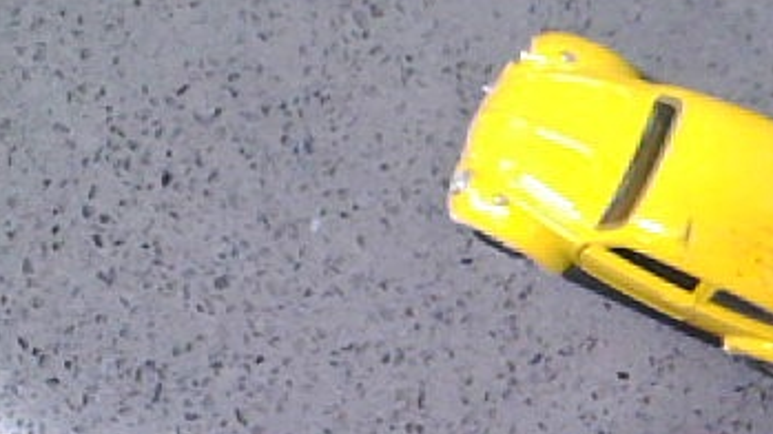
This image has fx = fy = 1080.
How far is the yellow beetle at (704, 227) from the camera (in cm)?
23.1
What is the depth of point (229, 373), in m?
0.248
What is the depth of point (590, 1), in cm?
25.6
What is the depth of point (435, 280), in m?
0.250
